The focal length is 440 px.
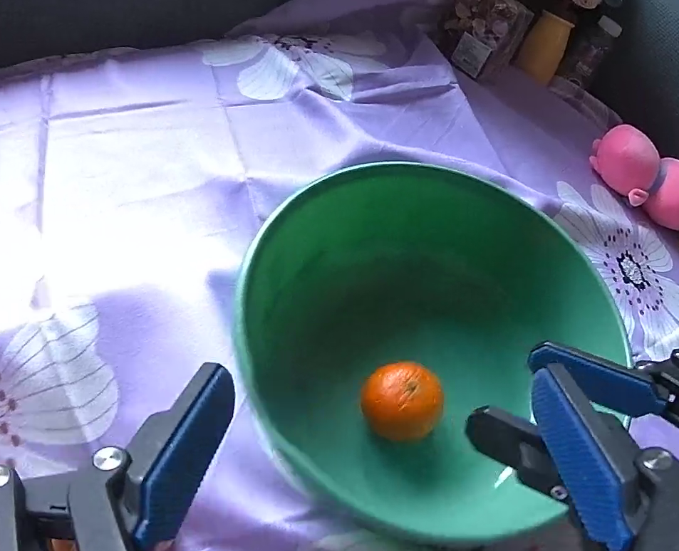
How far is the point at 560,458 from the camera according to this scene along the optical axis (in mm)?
88

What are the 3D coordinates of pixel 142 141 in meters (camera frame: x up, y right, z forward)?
(0.106, -0.163, 0.318)

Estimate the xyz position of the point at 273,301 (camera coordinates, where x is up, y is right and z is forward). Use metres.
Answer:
(-0.014, -0.036, 0.237)

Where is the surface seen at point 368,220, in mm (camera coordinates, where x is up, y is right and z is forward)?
(33, 18, 263)

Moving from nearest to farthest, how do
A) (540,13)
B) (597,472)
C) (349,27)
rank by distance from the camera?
(597,472) < (349,27) < (540,13)

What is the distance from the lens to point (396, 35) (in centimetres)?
50.4

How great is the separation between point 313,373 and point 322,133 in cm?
20.3

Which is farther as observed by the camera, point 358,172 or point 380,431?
point 358,172

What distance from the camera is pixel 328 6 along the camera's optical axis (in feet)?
1.505

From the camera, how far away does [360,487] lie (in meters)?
0.202

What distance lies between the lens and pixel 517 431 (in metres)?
0.120

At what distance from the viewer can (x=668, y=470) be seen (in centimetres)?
6.0

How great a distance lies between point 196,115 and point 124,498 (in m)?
0.340

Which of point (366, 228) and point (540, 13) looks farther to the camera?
point (540, 13)

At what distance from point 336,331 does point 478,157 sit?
233mm

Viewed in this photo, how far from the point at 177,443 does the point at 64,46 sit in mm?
491

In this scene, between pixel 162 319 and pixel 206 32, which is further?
pixel 206 32

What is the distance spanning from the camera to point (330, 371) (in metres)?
0.243

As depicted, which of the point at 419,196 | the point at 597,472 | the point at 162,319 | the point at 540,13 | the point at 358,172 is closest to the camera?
the point at 597,472

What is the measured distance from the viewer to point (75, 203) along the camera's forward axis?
0.878 ft

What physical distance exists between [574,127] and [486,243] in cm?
38.8

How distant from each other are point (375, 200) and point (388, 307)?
0.225 feet

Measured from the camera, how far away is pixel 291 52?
1.393 feet
